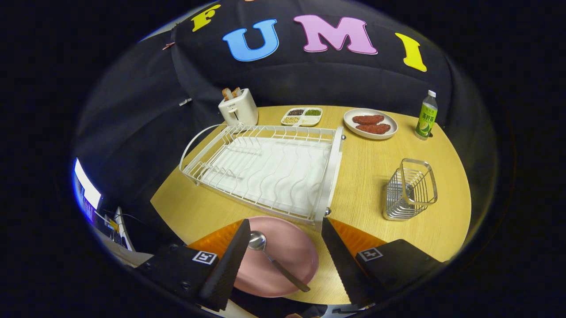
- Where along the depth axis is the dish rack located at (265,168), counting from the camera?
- Close to 0.391 m.
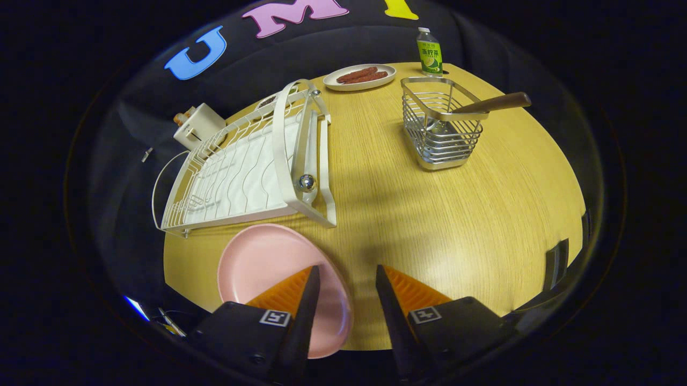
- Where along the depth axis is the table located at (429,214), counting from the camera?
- Close to 0.172 m.
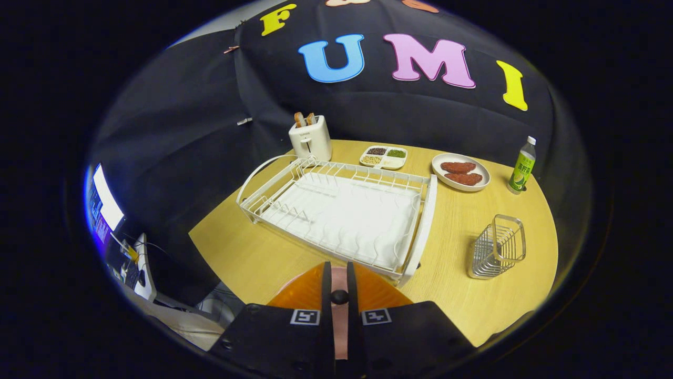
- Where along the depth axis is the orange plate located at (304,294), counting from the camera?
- Close to 0.088 m.
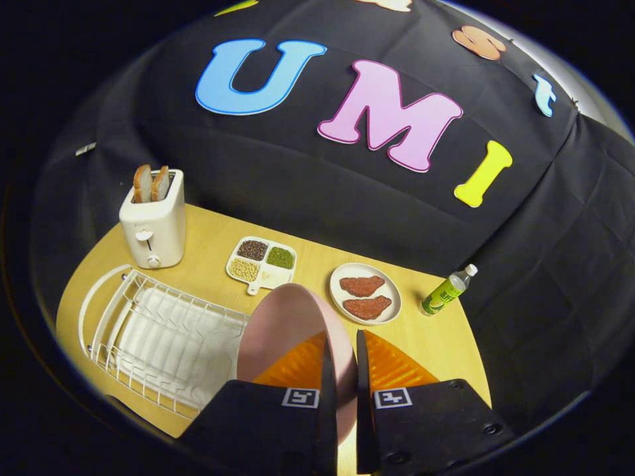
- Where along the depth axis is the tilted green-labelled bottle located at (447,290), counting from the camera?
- Close to 0.461 m.
